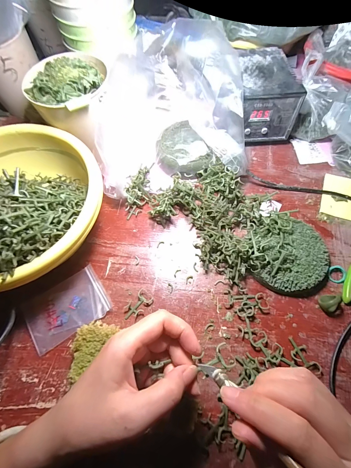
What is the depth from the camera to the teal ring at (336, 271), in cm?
30.4
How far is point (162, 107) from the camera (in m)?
0.274
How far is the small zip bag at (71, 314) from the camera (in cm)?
30.0
